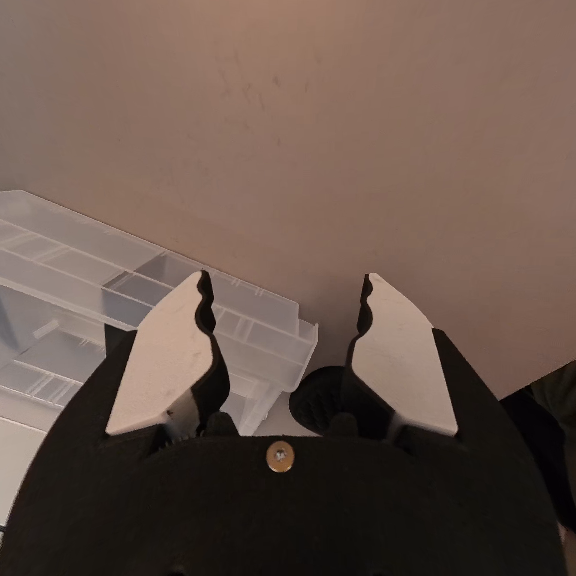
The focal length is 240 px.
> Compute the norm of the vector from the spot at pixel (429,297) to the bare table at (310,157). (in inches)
Roughly 6.0in
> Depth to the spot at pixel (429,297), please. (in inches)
Roughly 8.3in
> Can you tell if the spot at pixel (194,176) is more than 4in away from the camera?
Yes
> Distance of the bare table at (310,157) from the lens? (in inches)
Roughly 6.5in
